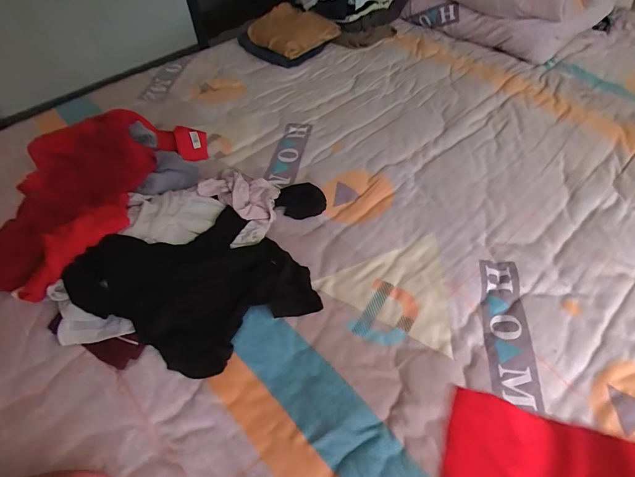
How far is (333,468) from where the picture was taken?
48.9cm

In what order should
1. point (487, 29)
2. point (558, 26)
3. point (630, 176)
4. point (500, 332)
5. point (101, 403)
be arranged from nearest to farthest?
point (101, 403) < point (500, 332) < point (630, 176) < point (558, 26) < point (487, 29)

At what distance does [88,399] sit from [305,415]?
1.062 feet

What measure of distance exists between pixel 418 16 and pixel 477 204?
2.609ft

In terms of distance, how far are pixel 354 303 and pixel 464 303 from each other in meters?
0.189

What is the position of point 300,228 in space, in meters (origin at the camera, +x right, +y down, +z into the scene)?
(-0.034, -0.019, 0.733)

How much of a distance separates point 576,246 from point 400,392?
45.7 centimetres

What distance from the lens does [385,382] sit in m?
0.549

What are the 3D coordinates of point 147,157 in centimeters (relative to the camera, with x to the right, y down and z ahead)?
(-36.0, -17.1, 76.9)

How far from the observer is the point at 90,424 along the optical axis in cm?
51.8

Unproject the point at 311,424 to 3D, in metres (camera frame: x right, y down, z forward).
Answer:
(-0.008, 0.264, 0.512)

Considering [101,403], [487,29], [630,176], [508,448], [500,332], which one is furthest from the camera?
[487,29]

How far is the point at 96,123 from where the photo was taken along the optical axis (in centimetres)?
83.5

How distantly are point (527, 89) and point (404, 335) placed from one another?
0.826 metres

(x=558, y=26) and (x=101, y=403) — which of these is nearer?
(x=101, y=403)

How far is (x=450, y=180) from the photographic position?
788 millimetres

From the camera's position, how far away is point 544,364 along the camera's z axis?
1.826ft

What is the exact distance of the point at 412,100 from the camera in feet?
3.264

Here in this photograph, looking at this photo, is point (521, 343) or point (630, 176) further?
point (630, 176)

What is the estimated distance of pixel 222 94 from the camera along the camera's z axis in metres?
1.121

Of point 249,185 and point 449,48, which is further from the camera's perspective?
point 449,48

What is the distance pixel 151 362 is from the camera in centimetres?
57.9

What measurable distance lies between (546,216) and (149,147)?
840mm
